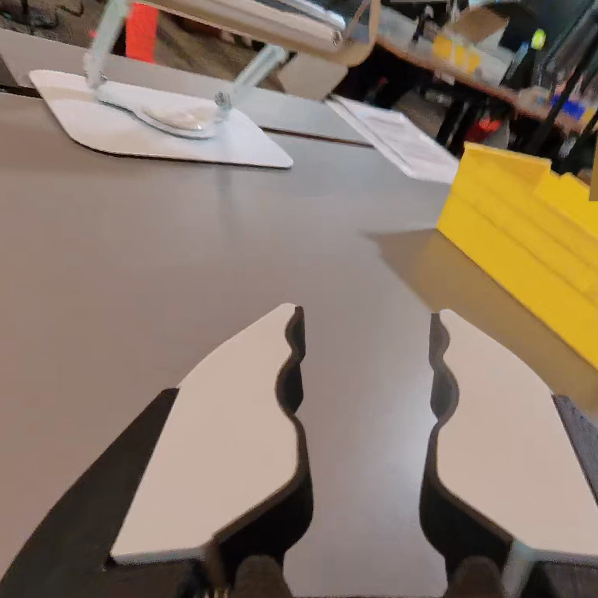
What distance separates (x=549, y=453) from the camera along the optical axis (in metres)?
0.068

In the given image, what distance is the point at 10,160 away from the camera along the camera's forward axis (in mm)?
367

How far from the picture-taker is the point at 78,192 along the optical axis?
0.360 metres

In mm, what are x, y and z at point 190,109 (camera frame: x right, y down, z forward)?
(-115, -212, 542)

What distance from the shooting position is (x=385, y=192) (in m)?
0.571

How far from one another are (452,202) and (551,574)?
1.628ft

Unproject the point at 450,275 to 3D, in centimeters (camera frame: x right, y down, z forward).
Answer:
(16.4, -2.5, 44.0)

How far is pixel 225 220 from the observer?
1.281ft

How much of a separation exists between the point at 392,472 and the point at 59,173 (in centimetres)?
33.0

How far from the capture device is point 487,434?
7.4 centimetres

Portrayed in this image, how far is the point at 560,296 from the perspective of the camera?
1.316 ft

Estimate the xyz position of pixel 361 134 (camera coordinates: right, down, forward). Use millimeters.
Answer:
(113, -276, 747)

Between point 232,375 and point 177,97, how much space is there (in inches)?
21.74

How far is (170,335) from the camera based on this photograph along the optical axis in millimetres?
267

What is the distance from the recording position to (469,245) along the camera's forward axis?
489 millimetres

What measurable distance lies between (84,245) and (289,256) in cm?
14.4
